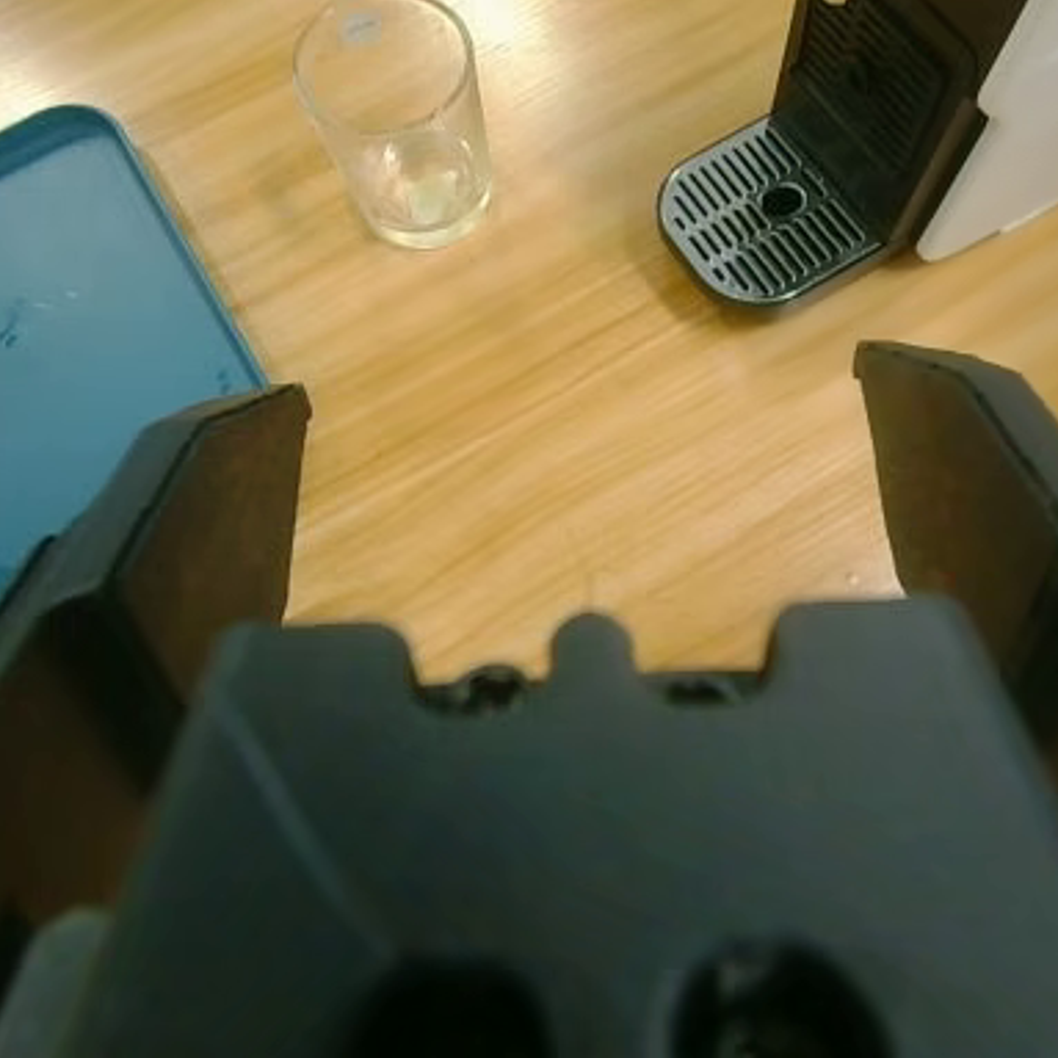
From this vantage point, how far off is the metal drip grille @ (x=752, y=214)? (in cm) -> 35.9
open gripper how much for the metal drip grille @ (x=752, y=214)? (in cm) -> 7.2
